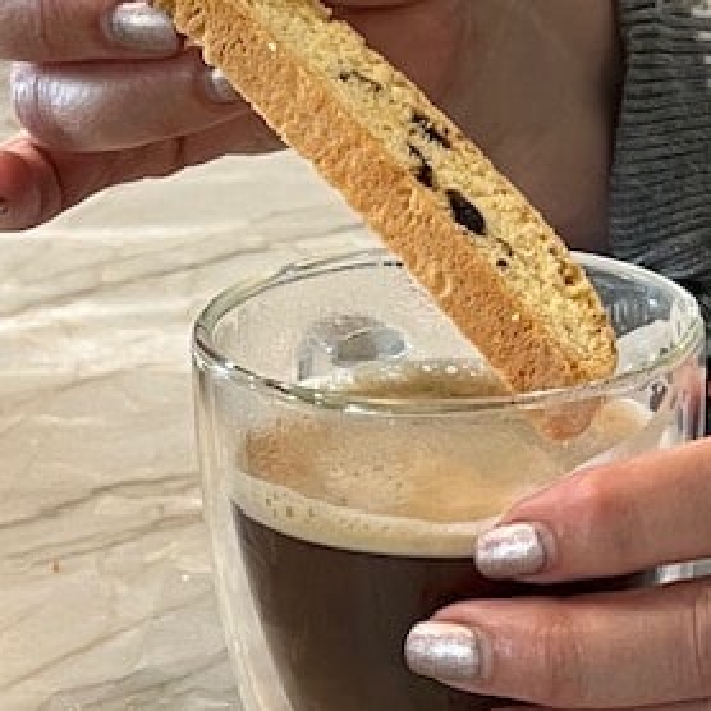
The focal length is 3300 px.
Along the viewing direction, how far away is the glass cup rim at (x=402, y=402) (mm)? Approx. 520mm.
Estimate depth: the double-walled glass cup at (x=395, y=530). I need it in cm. Approx. 52.5cm.
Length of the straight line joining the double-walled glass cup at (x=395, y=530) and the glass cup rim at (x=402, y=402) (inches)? Approx. 0.8in.
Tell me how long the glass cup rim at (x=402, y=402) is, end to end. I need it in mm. Approx. 85mm.
